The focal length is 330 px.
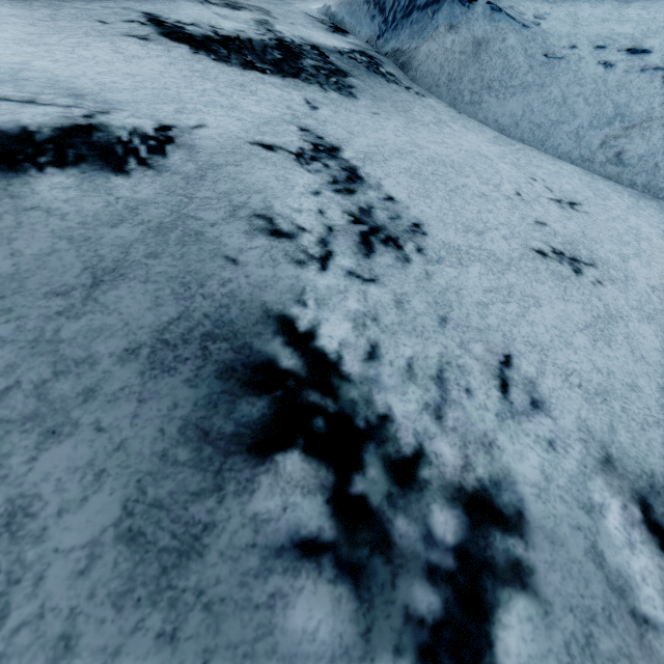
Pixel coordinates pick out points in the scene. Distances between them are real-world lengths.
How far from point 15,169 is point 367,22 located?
3.92 m

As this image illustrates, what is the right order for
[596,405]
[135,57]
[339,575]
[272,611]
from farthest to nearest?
1. [135,57]
2. [596,405]
3. [339,575]
4. [272,611]

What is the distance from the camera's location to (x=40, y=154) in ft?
2.76

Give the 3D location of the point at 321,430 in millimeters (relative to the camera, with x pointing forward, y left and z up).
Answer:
(593, 19, -175)

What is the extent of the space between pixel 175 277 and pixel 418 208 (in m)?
0.91

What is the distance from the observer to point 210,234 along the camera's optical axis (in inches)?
32.6

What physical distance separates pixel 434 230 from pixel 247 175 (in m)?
0.64

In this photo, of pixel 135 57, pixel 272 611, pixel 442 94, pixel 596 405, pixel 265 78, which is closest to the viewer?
pixel 272 611

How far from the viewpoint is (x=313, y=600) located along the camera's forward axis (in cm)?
46

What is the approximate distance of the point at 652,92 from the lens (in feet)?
8.01

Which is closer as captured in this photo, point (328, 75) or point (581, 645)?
point (581, 645)

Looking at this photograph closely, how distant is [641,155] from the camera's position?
7.68ft

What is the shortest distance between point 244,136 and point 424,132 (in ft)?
4.34

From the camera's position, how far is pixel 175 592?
17.2 inches

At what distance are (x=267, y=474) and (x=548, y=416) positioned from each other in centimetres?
63

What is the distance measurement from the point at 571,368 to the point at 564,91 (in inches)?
114

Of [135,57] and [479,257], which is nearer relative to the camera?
[479,257]

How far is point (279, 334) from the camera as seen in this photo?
0.70 meters

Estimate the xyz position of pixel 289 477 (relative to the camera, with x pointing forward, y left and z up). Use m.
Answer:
(0.54, 0.07, -0.24)

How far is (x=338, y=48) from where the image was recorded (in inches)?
103

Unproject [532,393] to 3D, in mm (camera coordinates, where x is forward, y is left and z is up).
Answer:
(777, -470, -145)

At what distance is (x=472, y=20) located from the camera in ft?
9.36

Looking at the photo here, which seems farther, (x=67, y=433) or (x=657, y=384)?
(x=657, y=384)
